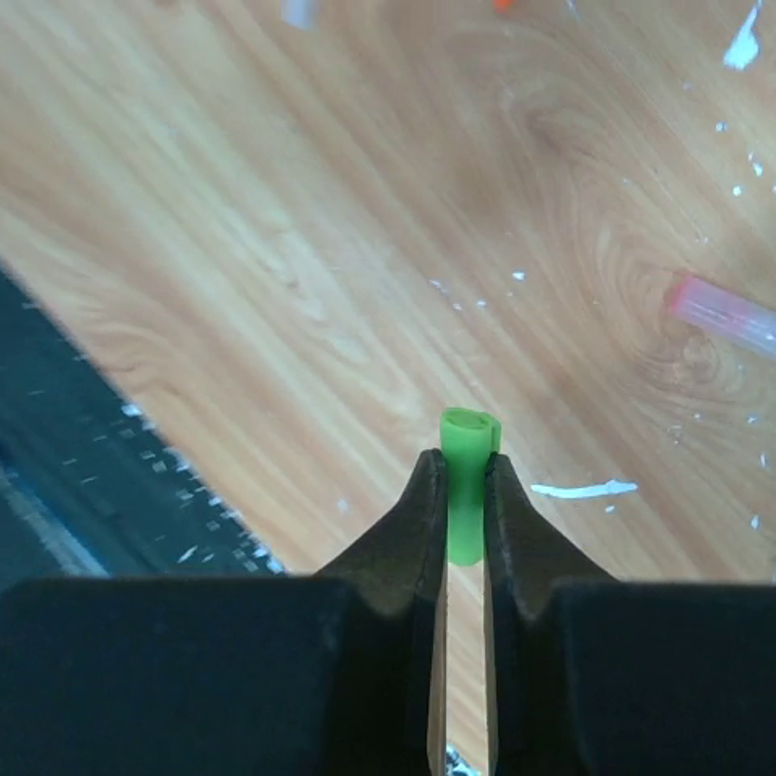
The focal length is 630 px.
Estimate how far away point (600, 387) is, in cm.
19.8
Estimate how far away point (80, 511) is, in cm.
24.7
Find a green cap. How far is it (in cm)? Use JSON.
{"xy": [464, 442], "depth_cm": 13.5}
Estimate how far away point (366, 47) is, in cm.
18.5
